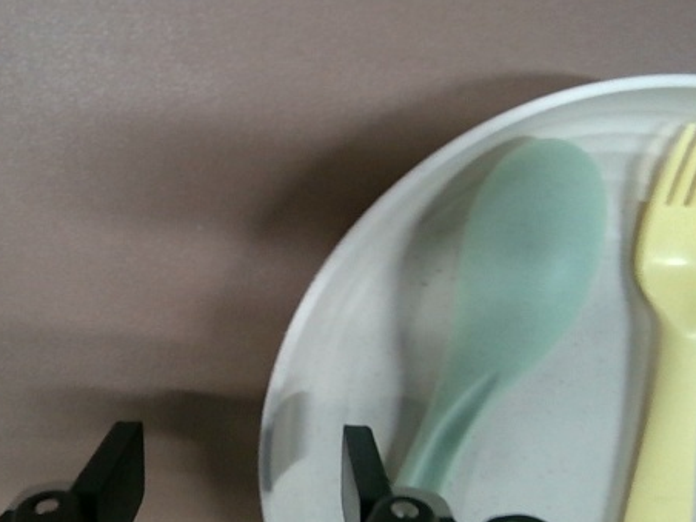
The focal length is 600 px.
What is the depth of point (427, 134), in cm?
16.7
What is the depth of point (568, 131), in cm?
16.3
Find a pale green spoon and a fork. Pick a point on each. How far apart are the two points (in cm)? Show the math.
Pale green spoon: at (532, 237), depth ≈ 15.1 cm
Fork: at (682, 236), depth ≈ 16.9 cm
Offset across the image ≈ 5.1 cm
Depth offset = 16.9 - 15.1 = 1.8 cm
Distance = sqrt(offset across the image^2 + depth offset^2) = sqrt(5.1^2 + 1.8^2) = 5.4 cm
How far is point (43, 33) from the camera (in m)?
0.153
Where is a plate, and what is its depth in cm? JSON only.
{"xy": [545, 456], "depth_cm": 18.8}
